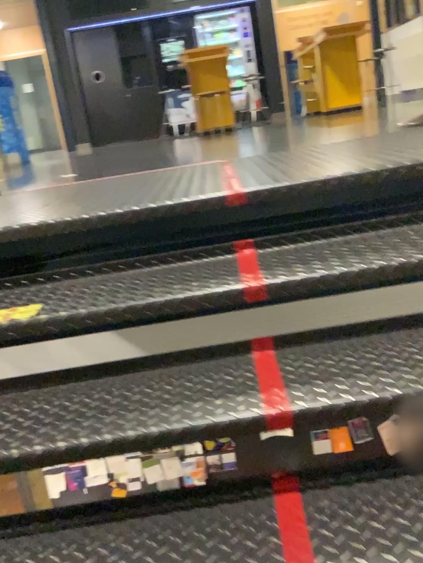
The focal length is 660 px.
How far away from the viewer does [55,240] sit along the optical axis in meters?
1.81

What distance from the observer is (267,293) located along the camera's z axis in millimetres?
1482

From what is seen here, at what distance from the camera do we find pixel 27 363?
2403 millimetres

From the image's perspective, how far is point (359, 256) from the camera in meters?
1.54

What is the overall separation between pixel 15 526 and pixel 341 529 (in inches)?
24.5

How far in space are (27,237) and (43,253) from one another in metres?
0.11

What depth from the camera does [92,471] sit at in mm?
1256

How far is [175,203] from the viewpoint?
172cm

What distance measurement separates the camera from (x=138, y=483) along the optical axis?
1.26m

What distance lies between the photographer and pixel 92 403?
1.39 m

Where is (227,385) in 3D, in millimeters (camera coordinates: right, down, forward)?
(34, 215, 1358)

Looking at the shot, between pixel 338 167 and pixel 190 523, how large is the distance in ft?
3.69

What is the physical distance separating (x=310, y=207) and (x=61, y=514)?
1029 mm

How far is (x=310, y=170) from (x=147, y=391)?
3.01 feet

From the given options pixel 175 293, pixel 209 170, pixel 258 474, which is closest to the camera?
pixel 258 474

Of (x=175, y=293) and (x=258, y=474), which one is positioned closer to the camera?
(x=258, y=474)

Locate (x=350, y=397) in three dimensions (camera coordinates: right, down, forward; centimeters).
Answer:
(26, 22, 122)

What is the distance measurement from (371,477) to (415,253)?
1.76 feet

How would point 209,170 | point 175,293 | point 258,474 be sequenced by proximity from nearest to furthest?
point 258,474, point 175,293, point 209,170

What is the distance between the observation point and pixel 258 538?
3.71 ft

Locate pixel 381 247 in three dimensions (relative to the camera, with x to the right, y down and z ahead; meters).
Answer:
(0.41, -0.08, 1.59)

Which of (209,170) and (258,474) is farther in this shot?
(209,170)

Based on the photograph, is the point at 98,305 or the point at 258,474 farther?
the point at 98,305
